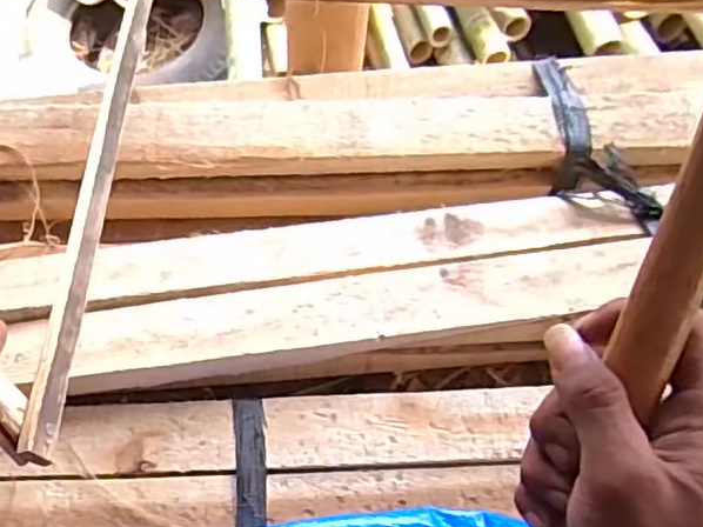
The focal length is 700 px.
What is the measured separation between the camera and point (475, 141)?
59.4 cm

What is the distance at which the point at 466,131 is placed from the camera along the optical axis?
59.6cm

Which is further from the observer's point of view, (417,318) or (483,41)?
(483,41)

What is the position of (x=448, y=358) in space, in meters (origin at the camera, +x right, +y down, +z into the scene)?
(0.072, 0.076, 0.562)

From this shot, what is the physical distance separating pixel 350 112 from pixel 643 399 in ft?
1.212

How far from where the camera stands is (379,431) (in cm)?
48.7

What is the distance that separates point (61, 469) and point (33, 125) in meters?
0.275

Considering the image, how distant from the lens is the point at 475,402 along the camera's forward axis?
504 millimetres

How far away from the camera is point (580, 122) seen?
1.980ft

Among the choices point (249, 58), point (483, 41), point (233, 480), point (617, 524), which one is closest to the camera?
point (617, 524)

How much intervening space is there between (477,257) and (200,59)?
113.4cm

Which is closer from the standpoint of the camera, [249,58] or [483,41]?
[249,58]

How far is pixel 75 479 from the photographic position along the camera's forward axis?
45.2 centimetres

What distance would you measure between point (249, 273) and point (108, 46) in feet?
4.659

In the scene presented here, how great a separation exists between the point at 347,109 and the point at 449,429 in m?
0.264

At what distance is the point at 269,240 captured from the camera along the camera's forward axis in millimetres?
541

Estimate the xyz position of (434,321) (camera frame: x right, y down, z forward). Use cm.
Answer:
(5.4, 4.3, 50.0)

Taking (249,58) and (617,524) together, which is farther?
(249,58)

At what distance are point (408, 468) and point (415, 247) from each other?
161mm

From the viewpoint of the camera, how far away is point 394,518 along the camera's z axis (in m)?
0.421

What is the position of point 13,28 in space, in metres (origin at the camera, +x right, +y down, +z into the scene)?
(-0.768, -0.524, 1.596)

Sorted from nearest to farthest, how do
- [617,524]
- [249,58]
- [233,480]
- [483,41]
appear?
[617,524]
[233,480]
[249,58]
[483,41]

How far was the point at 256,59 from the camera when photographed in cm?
136.3
